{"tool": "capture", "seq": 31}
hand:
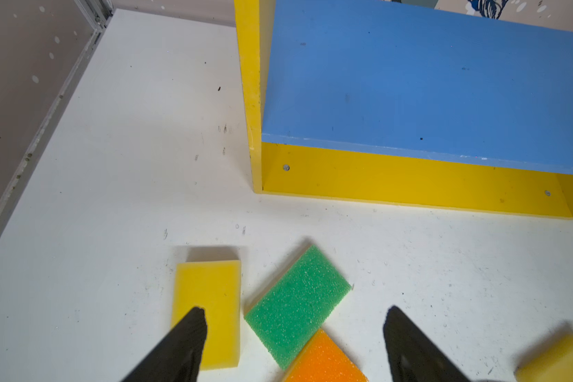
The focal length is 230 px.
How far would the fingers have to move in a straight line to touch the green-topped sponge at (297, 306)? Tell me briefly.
The straight-line distance between the gripper tips and the green-topped sponge at (297, 306) is 192 mm.
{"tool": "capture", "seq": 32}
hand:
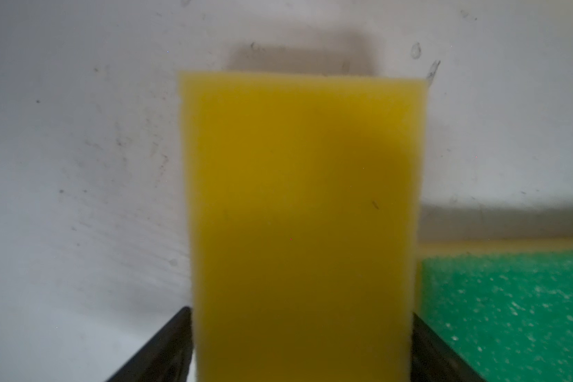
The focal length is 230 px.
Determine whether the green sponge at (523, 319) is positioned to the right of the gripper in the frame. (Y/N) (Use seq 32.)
Y
